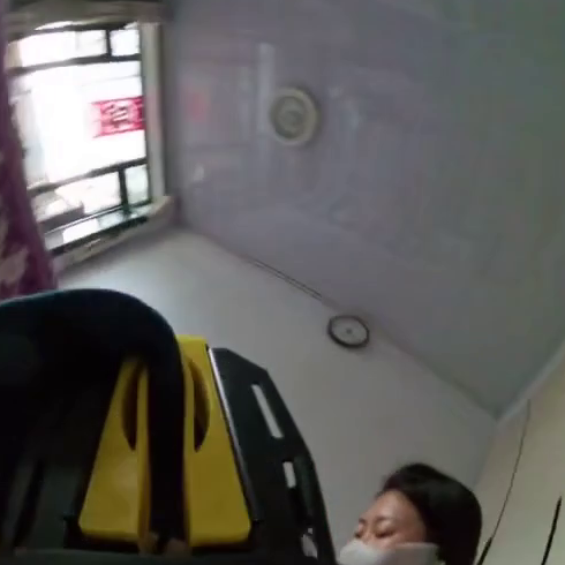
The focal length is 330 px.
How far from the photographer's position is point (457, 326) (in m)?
2.71

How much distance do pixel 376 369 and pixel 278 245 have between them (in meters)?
1.65

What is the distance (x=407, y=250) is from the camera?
9.191 ft

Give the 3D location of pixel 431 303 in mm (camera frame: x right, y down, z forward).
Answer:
(1317, 145, 2800)

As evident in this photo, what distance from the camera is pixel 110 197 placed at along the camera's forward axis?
3.75m

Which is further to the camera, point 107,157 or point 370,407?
point 107,157

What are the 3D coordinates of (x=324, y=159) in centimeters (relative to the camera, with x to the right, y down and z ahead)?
(42.4, -111.4, 297.2)

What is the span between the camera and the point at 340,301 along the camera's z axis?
339.1 centimetres

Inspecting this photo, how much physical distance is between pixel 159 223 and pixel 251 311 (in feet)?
6.51

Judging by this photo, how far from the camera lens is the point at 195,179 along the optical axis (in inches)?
156.41

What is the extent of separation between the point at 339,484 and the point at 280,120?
122.56 inches

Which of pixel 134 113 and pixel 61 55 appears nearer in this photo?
pixel 61 55

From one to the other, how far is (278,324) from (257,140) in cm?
188.0

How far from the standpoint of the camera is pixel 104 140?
3366 mm

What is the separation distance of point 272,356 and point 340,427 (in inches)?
32.59

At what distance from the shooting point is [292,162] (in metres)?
3.16

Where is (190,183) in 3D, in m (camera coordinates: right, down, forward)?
(-1.119, -1.301, 4.053)

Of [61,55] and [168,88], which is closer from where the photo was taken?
[61,55]

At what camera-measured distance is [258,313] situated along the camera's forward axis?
320.4 cm

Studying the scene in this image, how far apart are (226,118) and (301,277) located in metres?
1.91

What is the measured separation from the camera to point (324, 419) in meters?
2.38
